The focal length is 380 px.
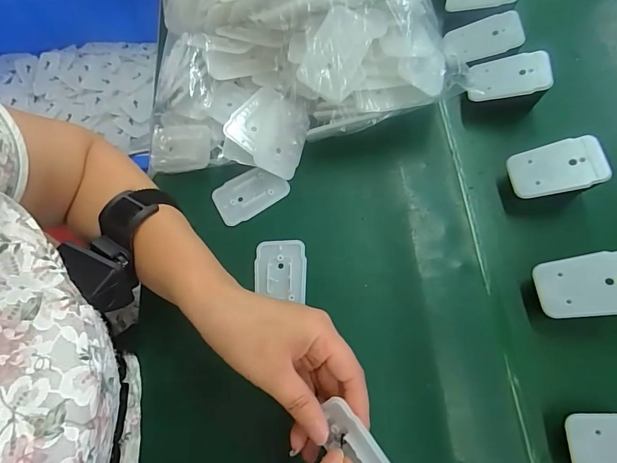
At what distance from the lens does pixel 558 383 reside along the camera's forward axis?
0.290 m

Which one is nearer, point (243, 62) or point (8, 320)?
point (8, 320)

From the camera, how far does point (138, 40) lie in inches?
29.06

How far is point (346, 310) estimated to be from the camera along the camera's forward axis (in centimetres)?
32.3

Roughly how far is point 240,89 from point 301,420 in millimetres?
303

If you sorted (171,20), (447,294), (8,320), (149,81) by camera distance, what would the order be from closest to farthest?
(8,320)
(447,294)
(171,20)
(149,81)

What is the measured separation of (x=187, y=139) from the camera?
37.3 cm

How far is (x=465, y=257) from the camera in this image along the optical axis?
319 millimetres

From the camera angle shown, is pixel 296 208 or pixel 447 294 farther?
pixel 296 208

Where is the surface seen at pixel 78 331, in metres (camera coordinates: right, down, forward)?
(-0.117, 0.051, 0.195)

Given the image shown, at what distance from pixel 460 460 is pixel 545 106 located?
0.320 meters

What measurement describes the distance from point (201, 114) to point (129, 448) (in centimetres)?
29.2

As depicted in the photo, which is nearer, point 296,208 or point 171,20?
point 296,208

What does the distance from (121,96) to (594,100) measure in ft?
2.152

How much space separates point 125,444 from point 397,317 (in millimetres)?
230

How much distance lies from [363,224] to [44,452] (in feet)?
0.861

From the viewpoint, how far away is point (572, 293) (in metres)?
0.281

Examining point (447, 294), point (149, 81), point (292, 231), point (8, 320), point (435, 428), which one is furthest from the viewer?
point (149, 81)

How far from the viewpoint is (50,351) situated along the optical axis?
0.189 m

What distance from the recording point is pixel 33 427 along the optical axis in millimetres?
177

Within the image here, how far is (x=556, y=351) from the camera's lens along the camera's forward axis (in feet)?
0.974

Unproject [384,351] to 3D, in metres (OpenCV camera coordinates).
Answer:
(0.062, 0.097, 0.308)

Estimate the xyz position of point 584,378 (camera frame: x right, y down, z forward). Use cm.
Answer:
(20.7, 11.1, 28.7)
